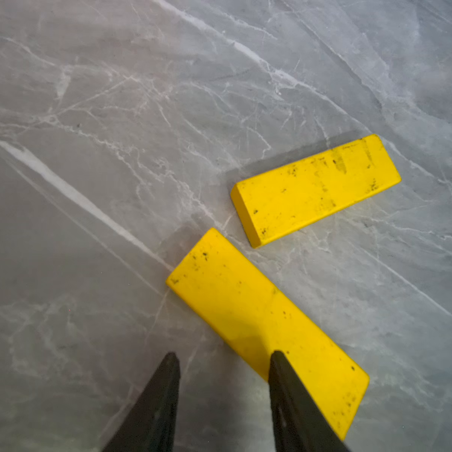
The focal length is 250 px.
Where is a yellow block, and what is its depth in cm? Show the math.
Location: (217, 281)
Endpoints: (187, 253), (354, 414)
Apparent size = √((354 − 187)² + (414 − 253)²) = 232 px
True size ≈ 9.0 cm
Distance from the camera = focal length × true size ÷ apparent size = 250 × 9.0 ÷ 232 = 9.7 cm
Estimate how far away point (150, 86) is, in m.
0.139
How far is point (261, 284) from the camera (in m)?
0.107
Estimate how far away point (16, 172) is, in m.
0.113
